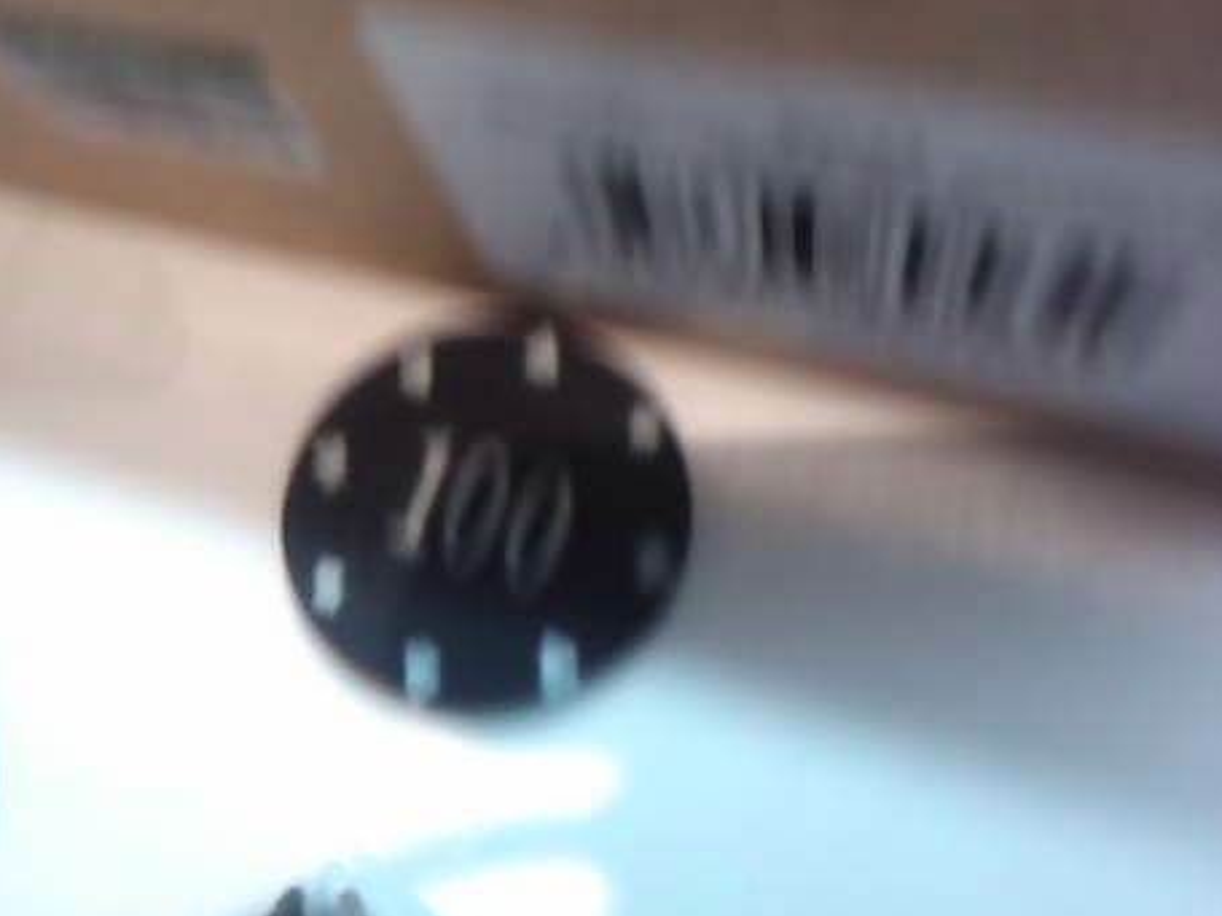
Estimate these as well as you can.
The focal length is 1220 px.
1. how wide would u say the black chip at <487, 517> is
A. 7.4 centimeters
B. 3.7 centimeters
B.
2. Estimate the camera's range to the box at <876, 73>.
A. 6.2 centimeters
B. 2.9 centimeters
A.
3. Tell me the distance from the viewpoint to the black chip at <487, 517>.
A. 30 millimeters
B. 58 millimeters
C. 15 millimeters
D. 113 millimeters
D.
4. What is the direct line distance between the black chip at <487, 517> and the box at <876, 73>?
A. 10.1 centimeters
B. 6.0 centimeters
B.
